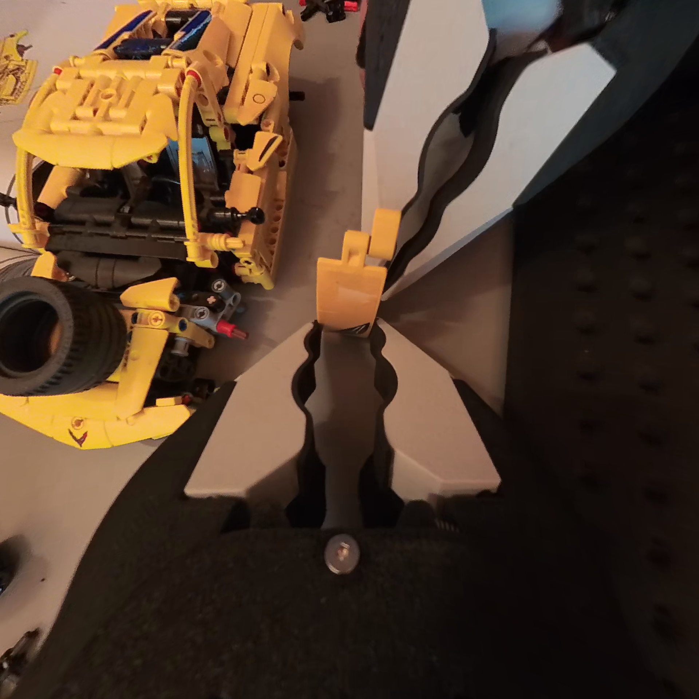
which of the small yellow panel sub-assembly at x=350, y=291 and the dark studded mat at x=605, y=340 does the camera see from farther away The dark studded mat
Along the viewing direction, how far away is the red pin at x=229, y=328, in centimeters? 14.6 cm
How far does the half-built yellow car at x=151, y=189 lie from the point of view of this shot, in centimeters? 14.7 cm
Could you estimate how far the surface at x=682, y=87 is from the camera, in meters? 0.166 m
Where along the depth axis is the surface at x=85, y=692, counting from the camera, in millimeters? 37 mm
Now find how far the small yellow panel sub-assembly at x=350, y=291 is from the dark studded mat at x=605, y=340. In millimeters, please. 118 mm
